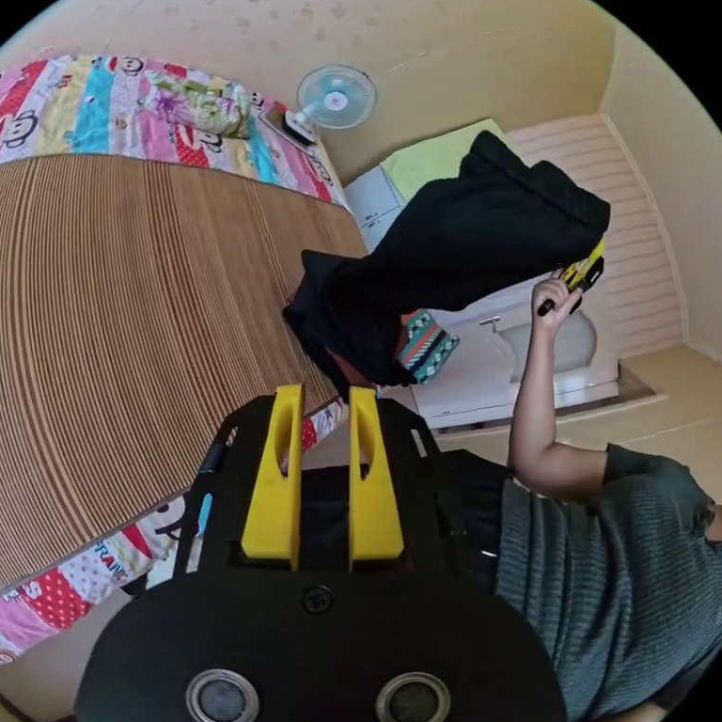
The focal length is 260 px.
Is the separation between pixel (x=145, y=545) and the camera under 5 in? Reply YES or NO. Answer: NO
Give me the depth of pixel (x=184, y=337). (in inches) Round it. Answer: 17 in
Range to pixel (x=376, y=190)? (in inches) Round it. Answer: 71 in
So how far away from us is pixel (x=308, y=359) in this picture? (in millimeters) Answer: 690 mm
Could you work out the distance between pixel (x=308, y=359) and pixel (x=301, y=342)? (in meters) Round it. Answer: 0.05 m
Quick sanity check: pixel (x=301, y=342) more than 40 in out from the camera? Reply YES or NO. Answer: NO
